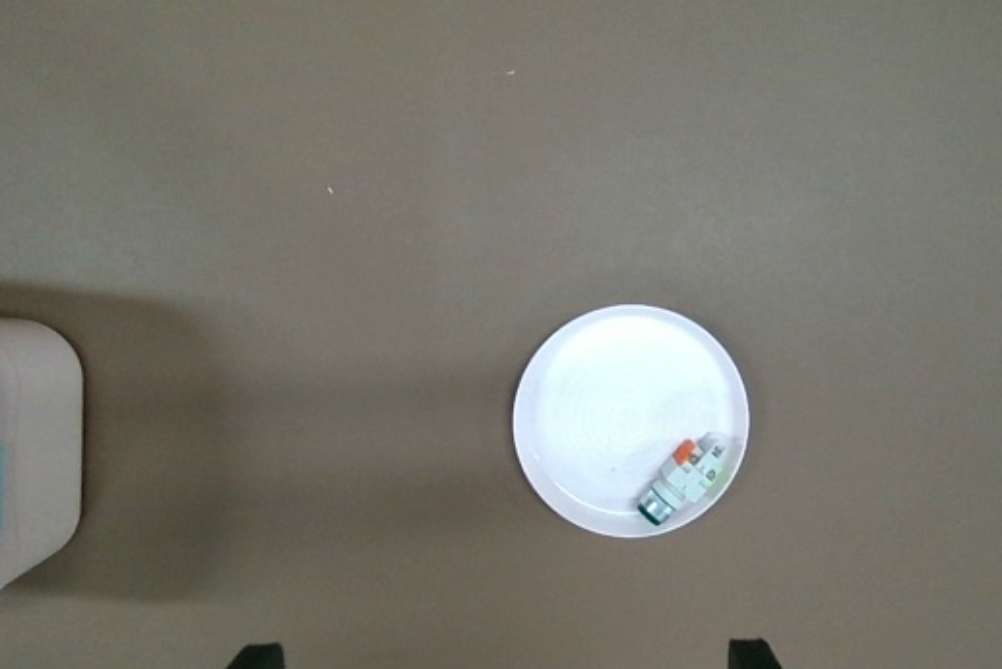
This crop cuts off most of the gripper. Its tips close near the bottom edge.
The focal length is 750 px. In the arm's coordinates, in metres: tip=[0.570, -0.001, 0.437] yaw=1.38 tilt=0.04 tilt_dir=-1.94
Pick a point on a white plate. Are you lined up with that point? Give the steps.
White plate: pixel (632, 381)
Going straight down, the gripper lands at: (561, 398)
Offset right in the image: about 0.057 m
Offset up in the image: about 0.013 m
Image right, in the arm's axes = (cos(yaw), sin(yaw)) = (cos(1.38), sin(1.38)) = (0.190, 0.982)
Image up, in the arm's axes = (-sin(yaw), cos(yaw)) = (-0.982, 0.190)
Move = offset right * image right + offset up * image up = 0.057 * (0.190, 0.982) + 0.013 * (-0.982, 0.190) = (-0.002, 0.058) m
Goal = tip + move = (0.570, -0.001) + (-0.002, 0.058) = (0.568, 0.057) m
Distance to move = sqrt((-0.002)^2 + 0.058^2) = 0.058 m
Lined up (within 0.02 m)? 0.058 >= 0.02, so no
